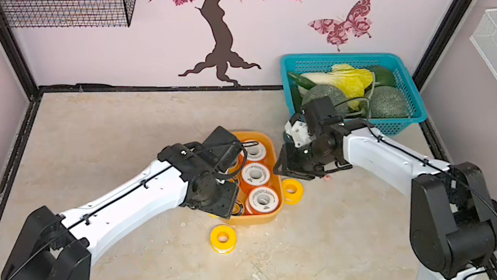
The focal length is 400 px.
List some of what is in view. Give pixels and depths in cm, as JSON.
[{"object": "teal plastic basket", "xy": [303, 64], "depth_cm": 119.3}]
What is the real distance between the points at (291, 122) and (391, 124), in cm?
31.2
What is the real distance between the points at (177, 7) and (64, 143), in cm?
48.6
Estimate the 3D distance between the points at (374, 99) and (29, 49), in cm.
99.0
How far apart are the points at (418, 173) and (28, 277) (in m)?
0.52
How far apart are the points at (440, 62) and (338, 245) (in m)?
0.64
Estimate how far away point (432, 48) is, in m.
1.14
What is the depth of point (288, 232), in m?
0.94
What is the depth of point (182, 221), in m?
0.96
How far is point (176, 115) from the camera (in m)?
1.18
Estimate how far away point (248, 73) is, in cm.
124.4
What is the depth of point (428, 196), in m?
0.51
